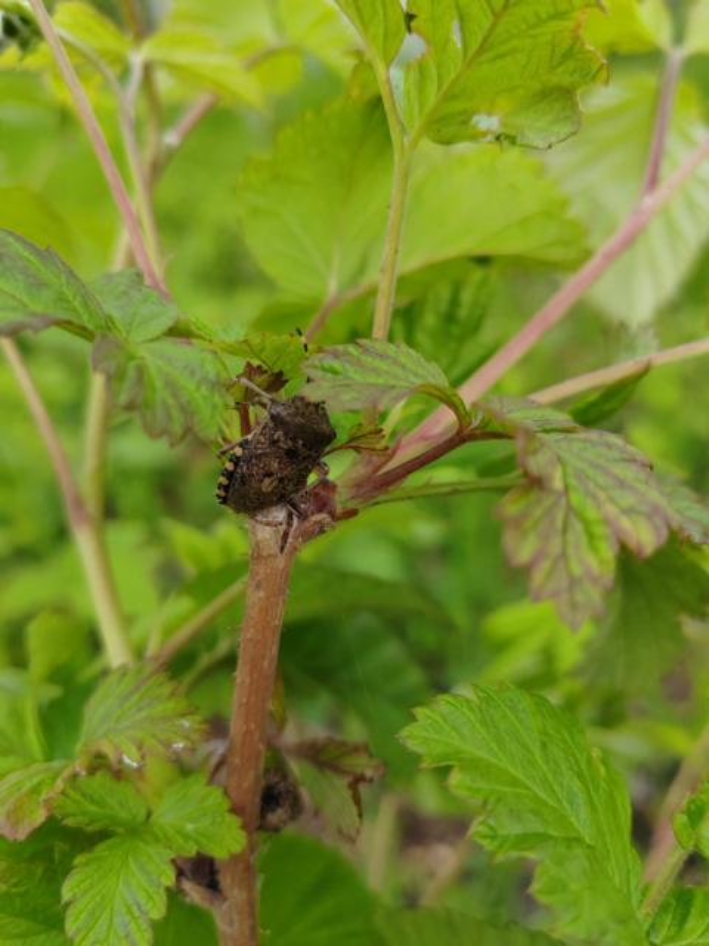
[request] Would you say the compound leaf at (579, 512) is wider than 1 cm?
[reply] yes
[request] Distance of the green leaf at (350, 200) from the lens (centimeters)?
[reply] 26.6
